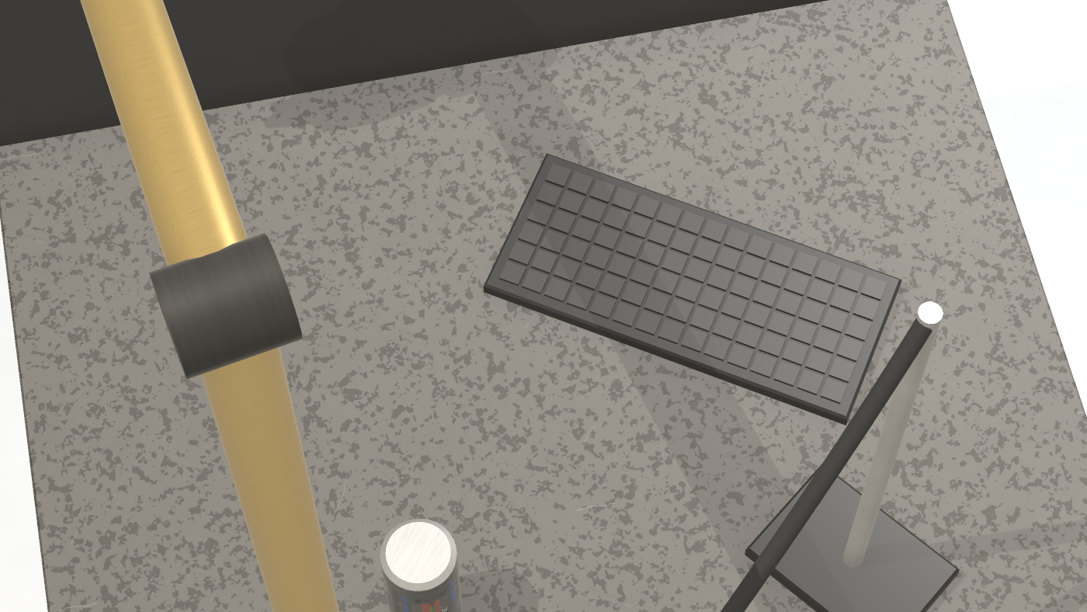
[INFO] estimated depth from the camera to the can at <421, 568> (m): 1.67
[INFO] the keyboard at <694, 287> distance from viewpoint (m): 1.89
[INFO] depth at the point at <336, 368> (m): 1.88
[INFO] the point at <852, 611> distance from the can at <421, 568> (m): 0.33
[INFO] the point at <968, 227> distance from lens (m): 1.94
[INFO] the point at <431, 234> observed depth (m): 1.93
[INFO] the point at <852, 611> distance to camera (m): 1.78
